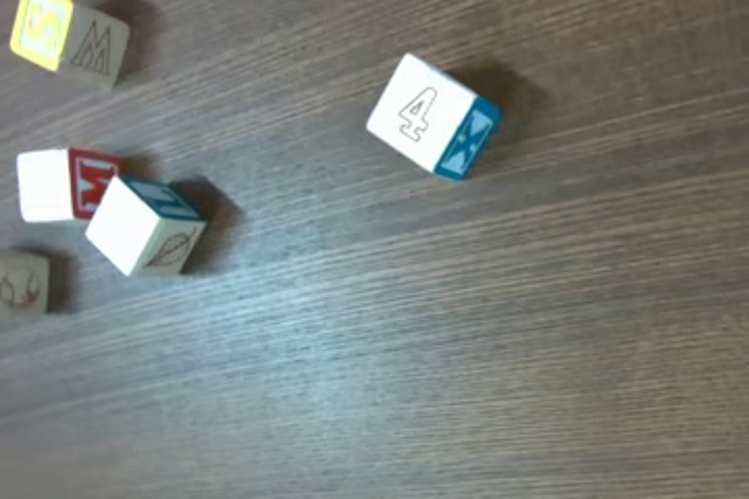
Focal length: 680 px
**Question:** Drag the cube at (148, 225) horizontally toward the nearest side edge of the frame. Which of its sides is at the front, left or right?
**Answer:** Left

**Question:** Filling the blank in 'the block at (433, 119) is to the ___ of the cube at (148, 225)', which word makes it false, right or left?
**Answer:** Left

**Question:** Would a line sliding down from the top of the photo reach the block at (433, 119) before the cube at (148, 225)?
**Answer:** Yes

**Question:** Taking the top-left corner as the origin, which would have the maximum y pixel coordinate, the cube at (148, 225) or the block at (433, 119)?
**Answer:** The cube

